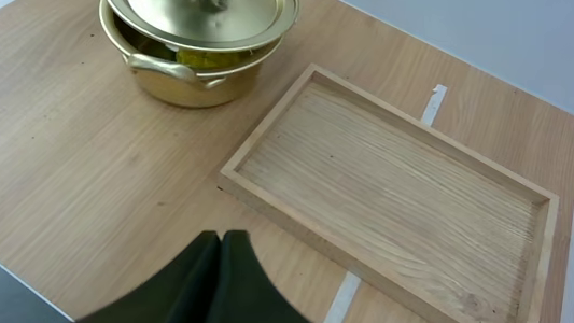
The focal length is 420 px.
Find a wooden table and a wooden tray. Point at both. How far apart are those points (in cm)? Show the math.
Wooden table: at (54, 143), depth ≈ 35.9 cm
Wooden tray: at (397, 185), depth ≈ 37.6 cm
Offset across the image ≈ 30.4 cm
Depth offset = 37.6 − 35.9 = 1.7 cm
Total distance = √(offset across the image² + depth offset²) = √(30.4² + 1.7²) = 30.4 cm
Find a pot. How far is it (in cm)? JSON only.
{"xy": [194, 83], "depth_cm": 33.4}
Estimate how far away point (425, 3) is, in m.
0.48
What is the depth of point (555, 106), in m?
0.48
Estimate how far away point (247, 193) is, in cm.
33.9
